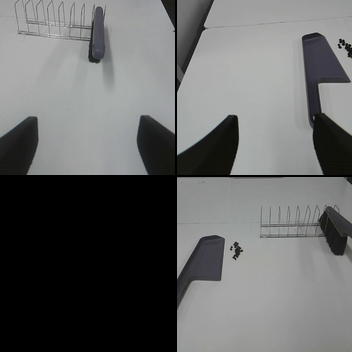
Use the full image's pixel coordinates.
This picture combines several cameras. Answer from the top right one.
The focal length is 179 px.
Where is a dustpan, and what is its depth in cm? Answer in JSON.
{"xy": [320, 66], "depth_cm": 48.8}
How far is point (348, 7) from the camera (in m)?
0.675
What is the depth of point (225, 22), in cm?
65.8
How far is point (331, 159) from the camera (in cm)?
9.1
